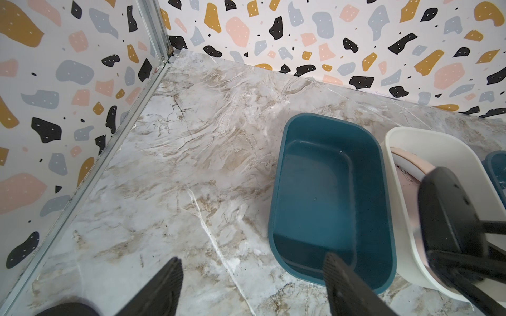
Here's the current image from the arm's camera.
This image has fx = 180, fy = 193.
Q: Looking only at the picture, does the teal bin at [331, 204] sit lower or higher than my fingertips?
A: higher
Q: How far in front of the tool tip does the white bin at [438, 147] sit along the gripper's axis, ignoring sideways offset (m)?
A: 0.241 meters
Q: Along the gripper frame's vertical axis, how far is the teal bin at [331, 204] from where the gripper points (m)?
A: down: 0.109 meters
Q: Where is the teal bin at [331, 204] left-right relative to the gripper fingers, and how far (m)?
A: right: 0.141 meters
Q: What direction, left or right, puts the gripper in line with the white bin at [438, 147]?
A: right
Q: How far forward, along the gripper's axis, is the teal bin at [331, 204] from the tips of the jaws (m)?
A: 0.182 meters
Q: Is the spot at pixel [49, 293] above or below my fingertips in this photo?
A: below
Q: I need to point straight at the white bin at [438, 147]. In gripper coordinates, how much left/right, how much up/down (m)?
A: right: 0.348 meters, down: 0.032 meters
